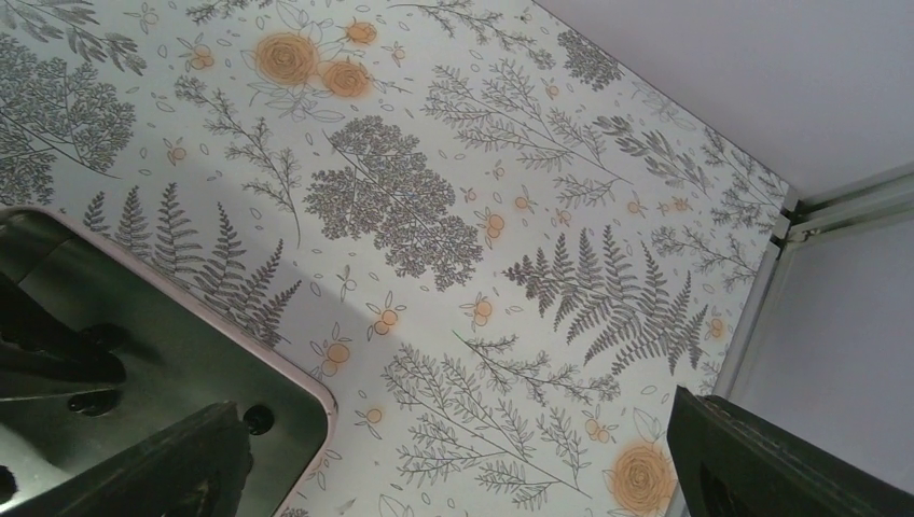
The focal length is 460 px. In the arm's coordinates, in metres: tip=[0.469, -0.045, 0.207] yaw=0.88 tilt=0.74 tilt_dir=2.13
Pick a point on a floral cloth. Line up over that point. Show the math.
Floral cloth: at (395, 171)
Where the gripper would land: (384, 397)
Gap right in the image ~ 0.000 m
Gap up in the image ~ 0.144 m
Image right, in the arm's axes = (cos(yaw), sin(yaw)) = (cos(0.88), sin(0.88)) = (0.637, 0.771)
Image up, in the arm's axes = (-sin(yaw), cos(yaw)) = (-0.771, 0.637)
Move = gap right * image right + gap up * image up = 0.000 * (0.637, 0.771) + 0.144 * (-0.771, 0.637) = (-0.111, 0.092) m
Goal = tip + move = (0.469, -0.045) + (-0.111, 0.092) = (0.358, 0.047) m
Distance to move = sqrt((-0.111)**2 + 0.092**2) = 0.144 m
Lined up to begin with (within 0.02 m)? 0.144 >= 0.02, so no
